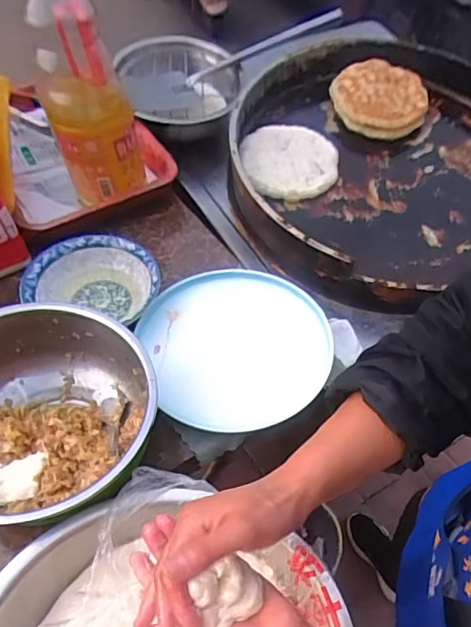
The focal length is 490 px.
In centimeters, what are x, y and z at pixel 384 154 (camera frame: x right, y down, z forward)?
(27.9, -25.7, 97.8)

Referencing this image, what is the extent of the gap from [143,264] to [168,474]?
33.1 cm

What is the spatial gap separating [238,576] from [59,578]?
27.8cm

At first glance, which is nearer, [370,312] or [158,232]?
[370,312]

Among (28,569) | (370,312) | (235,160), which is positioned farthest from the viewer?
(235,160)

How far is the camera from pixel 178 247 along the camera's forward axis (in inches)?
33.26

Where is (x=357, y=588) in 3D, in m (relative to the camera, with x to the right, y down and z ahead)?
(0.314, 0.700, 1.083)

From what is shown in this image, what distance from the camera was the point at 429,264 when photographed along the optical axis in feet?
2.634

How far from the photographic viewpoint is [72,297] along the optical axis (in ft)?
2.488

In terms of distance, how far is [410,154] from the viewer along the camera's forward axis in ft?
3.219

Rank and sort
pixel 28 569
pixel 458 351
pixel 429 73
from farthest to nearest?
pixel 429 73 > pixel 28 569 > pixel 458 351

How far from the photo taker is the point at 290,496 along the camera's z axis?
31.7 cm

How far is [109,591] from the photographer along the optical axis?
47.2cm

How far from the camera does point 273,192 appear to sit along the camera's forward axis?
89.2 cm

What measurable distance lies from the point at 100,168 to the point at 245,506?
646mm

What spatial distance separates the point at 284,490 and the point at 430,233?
0.640m

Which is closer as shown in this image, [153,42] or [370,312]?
[370,312]

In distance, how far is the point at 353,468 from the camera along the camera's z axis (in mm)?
342

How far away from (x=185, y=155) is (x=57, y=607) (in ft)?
2.645

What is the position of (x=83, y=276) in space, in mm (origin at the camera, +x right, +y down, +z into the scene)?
(-208, -32, 778)

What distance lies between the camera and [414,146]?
995 mm

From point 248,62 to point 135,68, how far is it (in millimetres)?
202

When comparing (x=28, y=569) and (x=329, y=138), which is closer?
(x=28, y=569)
